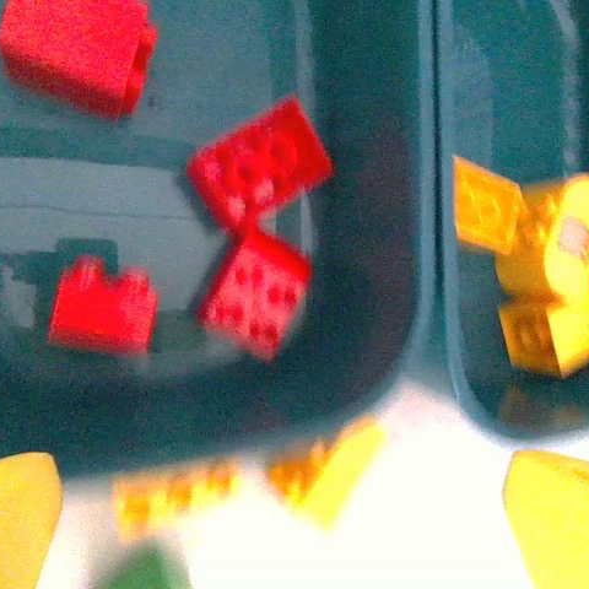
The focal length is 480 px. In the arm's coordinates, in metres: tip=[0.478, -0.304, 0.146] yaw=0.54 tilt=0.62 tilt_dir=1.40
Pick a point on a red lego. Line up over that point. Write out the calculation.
Red lego: at (81, 52)
Where the gripper would land: (169, 389)
Gap right in the picture: about -0.032 m
Gap up in the picture: about 0.112 m
Picture right, in the arm's axes = (cos(yaw), sin(yaw)) = (cos(0.54), sin(0.54)) = (0.858, 0.514)
Picture up, in the arm's axes = (-sin(yaw), cos(yaw)) = (-0.514, 0.858)
Move = gap right * picture right + gap up * picture up = -0.032 * (0.858, 0.514) + 0.112 * (-0.514, 0.858) = (-0.085, 0.080) m
New position = tip + move = (0.478, -0.304) + (-0.085, 0.080) = (0.393, -0.224) m
Distance to move = sqrt((-0.085)^2 + 0.080^2) = 0.117 m
Lined up already (within 0.02 m)? 0.117 >= 0.02, so no
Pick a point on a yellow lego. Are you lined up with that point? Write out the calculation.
Yellow lego: at (563, 230)
Where the gripper would land: (169, 389)
Gap right in the picture: about 0.189 m
Gap up in the picture: about 0.066 m
Picture right, in the arm's axes = (cos(yaw), sin(yaw)) = (cos(0.54), sin(0.54)) = (0.858, 0.514)
Picture up, in the arm's axes = (-sin(yaw), cos(yaw)) = (-0.514, 0.858)
Move = gap right * picture right + gap up * picture up = 0.189 * (0.858, 0.514) + 0.066 * (-0.514, 0.858) = (0.128, 0.154) m
New position = tip + move = (0.478, -0.304) + (0.128, 0.154) = (0.606, -0.150) m
Distance to move = sqrt(0.128^2 + 0.154^2) = 0.200 m
Lined up (within 0.02 m)? 0.200 >= 0.02, so no
